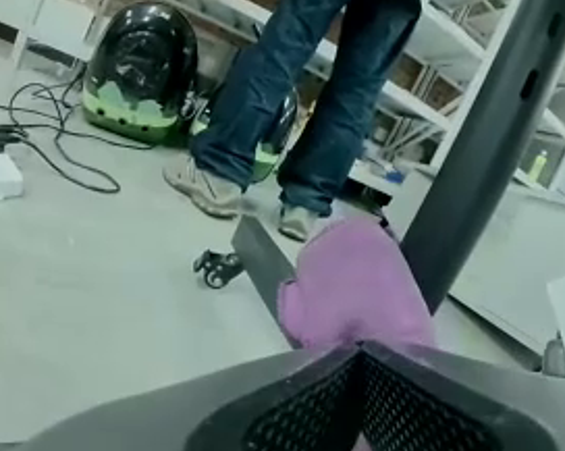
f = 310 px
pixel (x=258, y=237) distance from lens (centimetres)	42.3
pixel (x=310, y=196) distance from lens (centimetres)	76.7
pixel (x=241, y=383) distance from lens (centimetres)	8.6
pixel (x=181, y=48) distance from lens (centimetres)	84.7
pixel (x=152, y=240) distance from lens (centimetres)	53.3
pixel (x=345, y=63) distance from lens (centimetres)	69.4
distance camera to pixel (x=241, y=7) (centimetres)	108.8
